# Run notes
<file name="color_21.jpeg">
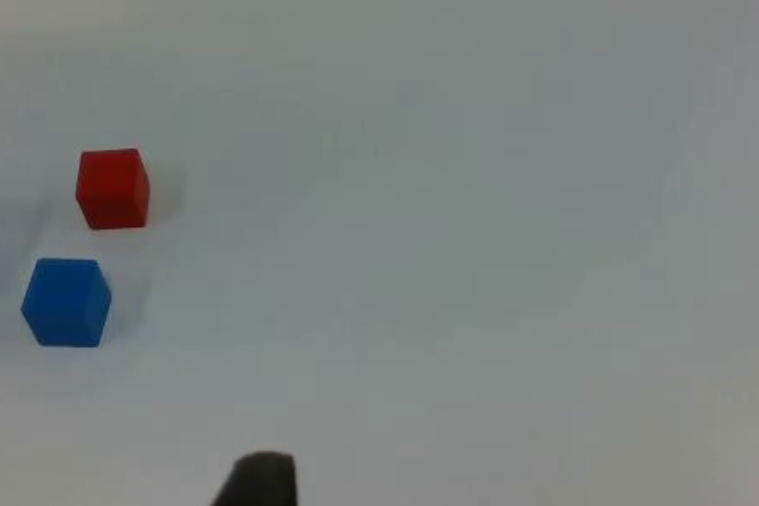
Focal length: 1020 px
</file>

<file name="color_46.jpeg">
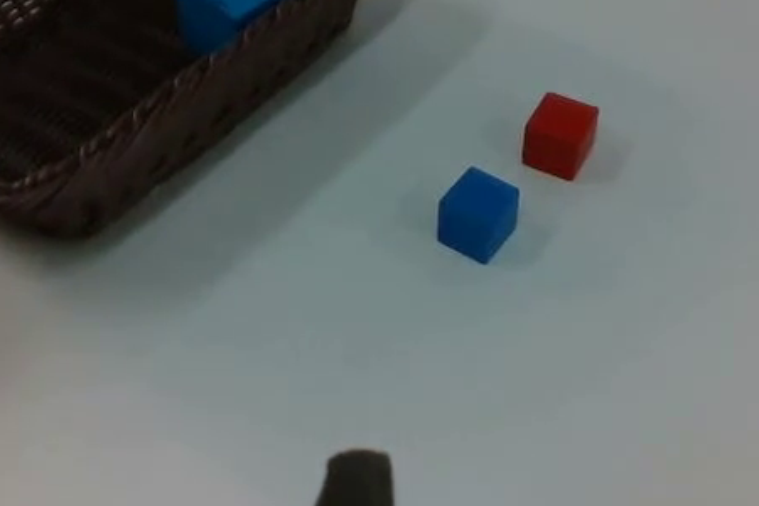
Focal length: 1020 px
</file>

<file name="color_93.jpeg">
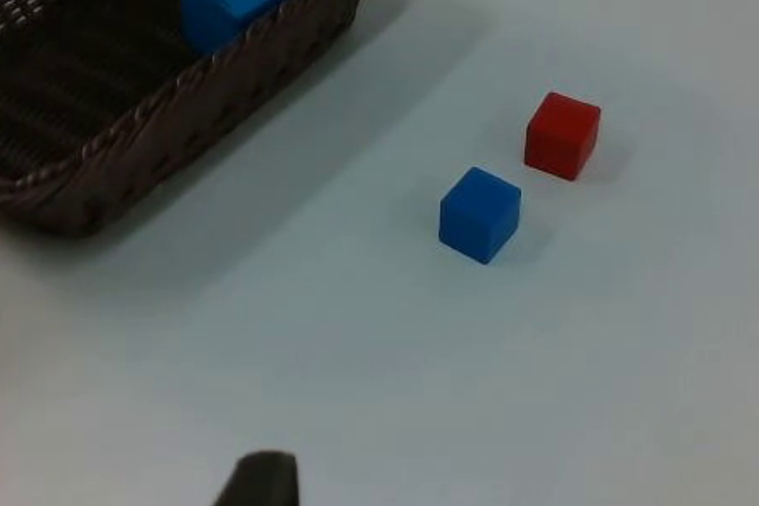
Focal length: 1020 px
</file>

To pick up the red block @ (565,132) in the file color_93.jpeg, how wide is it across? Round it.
The red block @ (565,132) in the file color_93.jpeg has a width of 4 cm.
